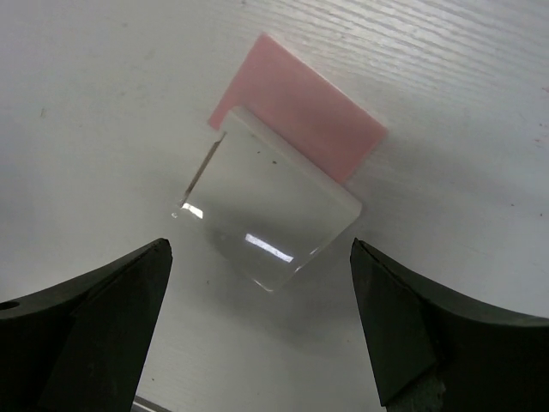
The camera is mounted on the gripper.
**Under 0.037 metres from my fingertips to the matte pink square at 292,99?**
no

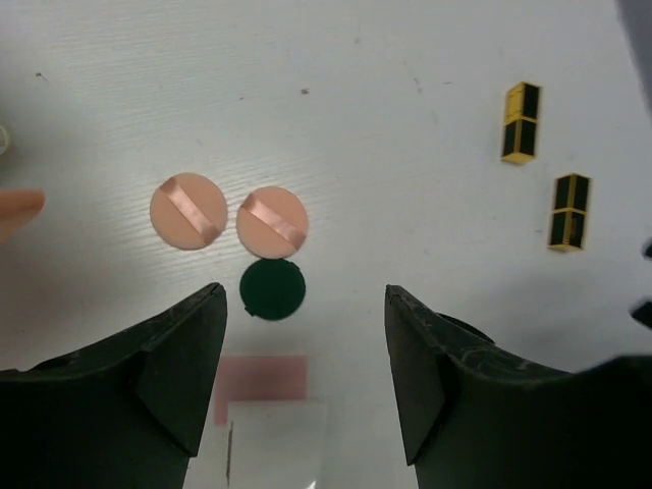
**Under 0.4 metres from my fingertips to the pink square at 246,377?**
yes

